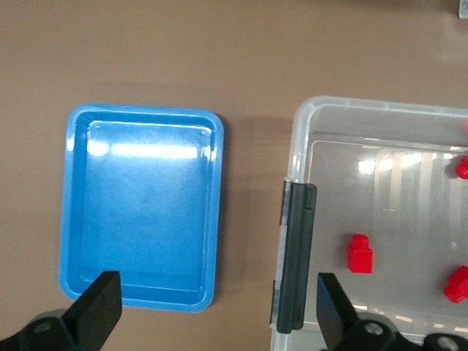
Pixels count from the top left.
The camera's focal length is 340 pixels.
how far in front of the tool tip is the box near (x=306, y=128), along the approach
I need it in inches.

9.1

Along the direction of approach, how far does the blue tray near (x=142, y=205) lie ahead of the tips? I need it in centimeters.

40.8

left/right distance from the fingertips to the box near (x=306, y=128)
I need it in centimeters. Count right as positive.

+8.7

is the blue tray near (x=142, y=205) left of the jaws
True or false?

True.

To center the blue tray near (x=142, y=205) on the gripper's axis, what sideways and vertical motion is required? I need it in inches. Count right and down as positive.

[-6.2, +1.7]

